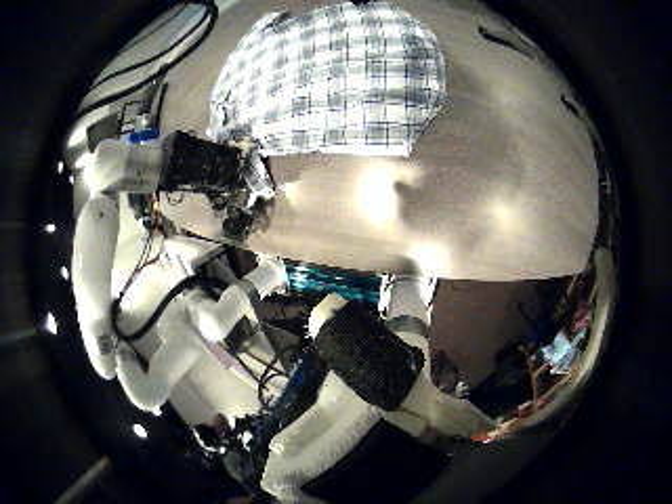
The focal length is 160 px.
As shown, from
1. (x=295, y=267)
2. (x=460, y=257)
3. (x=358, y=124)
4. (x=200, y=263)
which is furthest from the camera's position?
(x=200, y=263)

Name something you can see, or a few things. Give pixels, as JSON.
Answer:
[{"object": "wooden table", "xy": [484, 190]}, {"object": "checked garment", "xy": [337, 80]}]

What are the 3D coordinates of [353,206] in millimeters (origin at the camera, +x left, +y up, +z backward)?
(-42, 74, -277)

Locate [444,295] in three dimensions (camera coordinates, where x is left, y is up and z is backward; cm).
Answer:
(-88.9, -36.7, -104.3)

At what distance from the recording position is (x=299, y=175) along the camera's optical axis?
0.956ft

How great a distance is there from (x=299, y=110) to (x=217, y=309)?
0.487 m

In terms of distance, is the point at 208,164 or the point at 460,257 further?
the point at 460,257

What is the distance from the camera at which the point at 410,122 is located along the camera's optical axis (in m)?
0.172

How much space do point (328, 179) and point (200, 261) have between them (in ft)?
5.704

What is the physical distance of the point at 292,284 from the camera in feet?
1.851

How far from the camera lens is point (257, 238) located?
1.356 ft

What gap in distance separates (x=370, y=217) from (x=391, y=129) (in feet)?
0.483

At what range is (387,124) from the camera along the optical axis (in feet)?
0.605

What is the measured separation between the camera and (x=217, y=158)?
0.671 ft

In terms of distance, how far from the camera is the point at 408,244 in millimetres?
265

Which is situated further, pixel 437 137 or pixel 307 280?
pixel 307 280

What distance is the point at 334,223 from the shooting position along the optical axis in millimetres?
305

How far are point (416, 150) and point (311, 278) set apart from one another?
44.5 cm
